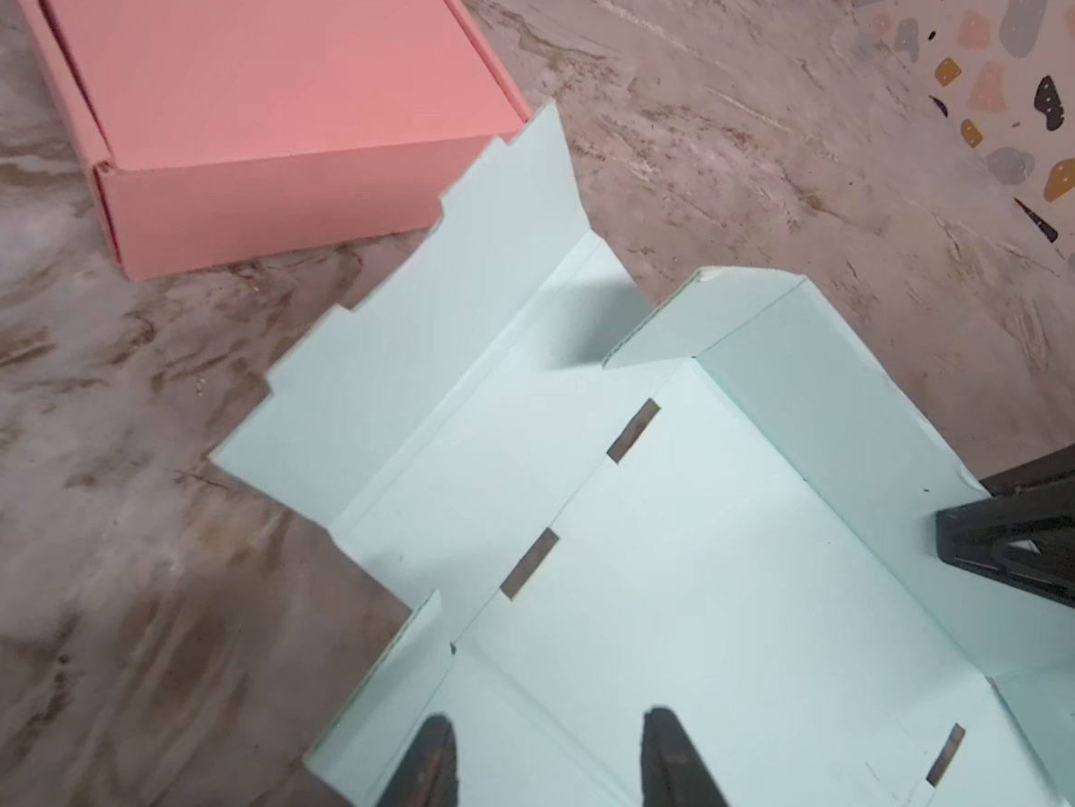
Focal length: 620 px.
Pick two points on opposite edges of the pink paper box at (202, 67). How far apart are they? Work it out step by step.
Real span ≈ 15.4 cm
Endpoints: (53, 95), (470, 18)
Span in pixels = √((470 - 53)² + (95 - 18)²) = 424 px
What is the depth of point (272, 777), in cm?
15.5
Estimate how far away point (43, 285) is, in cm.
18.7
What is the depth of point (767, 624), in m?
0.18
